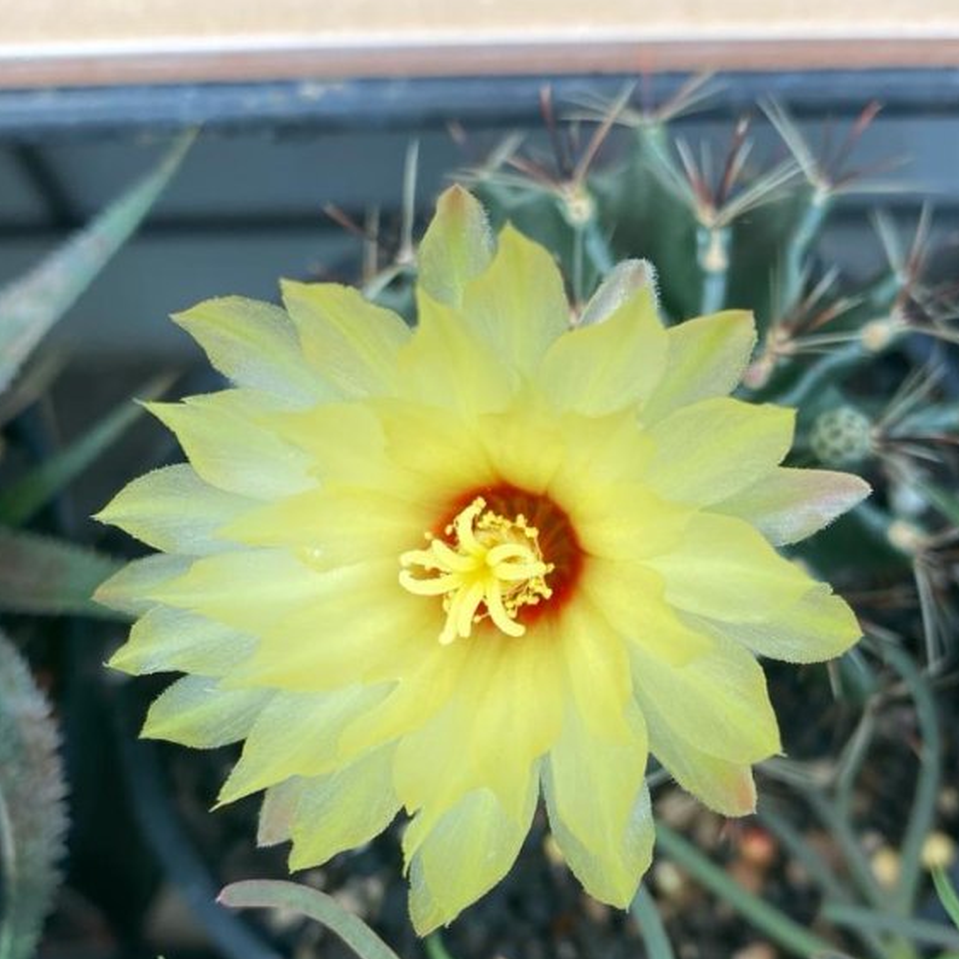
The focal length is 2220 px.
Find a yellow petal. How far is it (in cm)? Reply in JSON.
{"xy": [601, 806], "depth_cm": 21.8}
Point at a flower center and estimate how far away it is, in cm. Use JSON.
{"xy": [480, 570], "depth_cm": 22.2}
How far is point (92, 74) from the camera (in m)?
0.302
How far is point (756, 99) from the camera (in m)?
0.304
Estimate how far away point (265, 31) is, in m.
0.300
